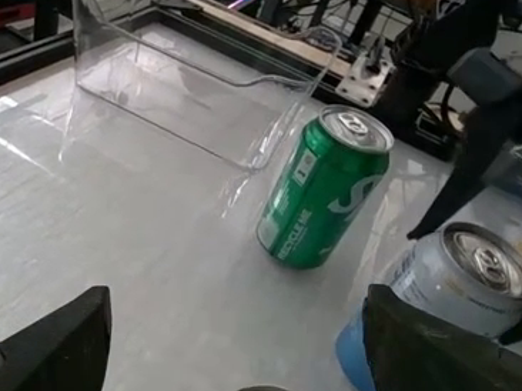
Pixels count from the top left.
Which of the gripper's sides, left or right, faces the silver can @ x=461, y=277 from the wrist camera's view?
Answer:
right
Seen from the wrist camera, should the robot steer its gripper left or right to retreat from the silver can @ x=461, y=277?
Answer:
left
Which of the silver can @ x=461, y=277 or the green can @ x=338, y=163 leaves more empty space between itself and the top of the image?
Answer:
the silver can
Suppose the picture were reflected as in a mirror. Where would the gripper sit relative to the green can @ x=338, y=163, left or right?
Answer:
right
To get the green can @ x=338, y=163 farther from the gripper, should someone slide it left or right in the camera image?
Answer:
right
